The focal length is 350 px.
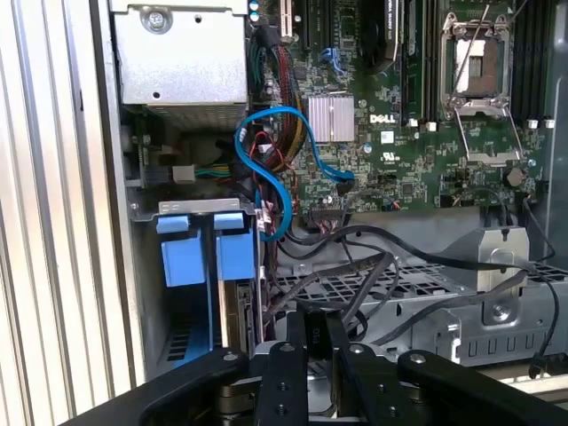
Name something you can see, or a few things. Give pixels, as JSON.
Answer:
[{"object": "light blue cable", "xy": [274, 181]}]

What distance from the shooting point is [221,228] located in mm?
195

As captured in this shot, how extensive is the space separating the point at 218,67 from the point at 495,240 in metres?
0.262

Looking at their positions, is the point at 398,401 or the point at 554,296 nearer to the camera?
the point at 398,401

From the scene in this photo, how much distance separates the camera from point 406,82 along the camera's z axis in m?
0.339

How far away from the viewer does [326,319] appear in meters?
0.136

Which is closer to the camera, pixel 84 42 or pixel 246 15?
pixel 246 15

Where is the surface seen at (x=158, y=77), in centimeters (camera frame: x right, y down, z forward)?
(-6.2, -7.0, 17.4)

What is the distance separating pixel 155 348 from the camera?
234 mm

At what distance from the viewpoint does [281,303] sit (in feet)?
0.858

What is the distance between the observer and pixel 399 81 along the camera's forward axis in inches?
13.51

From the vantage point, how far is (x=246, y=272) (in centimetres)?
20.4

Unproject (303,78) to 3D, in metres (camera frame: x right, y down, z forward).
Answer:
(0.018, -0.129, 0.326)

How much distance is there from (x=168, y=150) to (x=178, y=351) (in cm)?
14.9

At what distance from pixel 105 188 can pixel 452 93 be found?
0.351 meters

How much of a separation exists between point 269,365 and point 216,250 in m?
0.120

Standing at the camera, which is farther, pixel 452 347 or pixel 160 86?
pixel 452 347

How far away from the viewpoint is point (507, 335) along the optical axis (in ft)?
1.011
